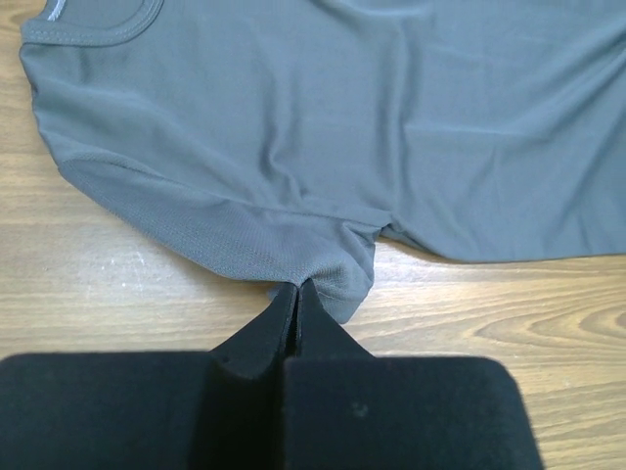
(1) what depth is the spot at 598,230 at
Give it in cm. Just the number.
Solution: 30.8
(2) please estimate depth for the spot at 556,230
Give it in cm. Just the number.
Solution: 29.8
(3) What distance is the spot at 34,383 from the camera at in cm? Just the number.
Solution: 3.2
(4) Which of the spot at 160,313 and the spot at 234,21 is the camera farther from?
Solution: spot at 234,21
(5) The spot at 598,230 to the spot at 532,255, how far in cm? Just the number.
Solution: 7.1
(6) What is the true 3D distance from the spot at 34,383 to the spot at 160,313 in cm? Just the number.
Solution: 20.4
